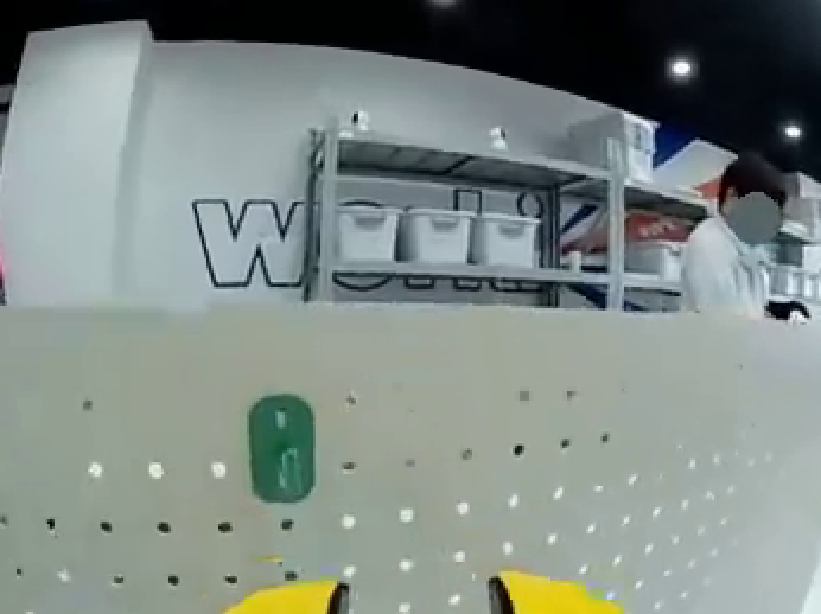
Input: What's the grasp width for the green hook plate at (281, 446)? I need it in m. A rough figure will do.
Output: 0.03
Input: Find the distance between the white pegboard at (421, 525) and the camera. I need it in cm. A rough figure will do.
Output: 21
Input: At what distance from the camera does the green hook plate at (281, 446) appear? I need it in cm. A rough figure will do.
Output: 19
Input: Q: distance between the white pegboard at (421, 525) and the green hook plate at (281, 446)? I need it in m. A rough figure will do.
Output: 0.07
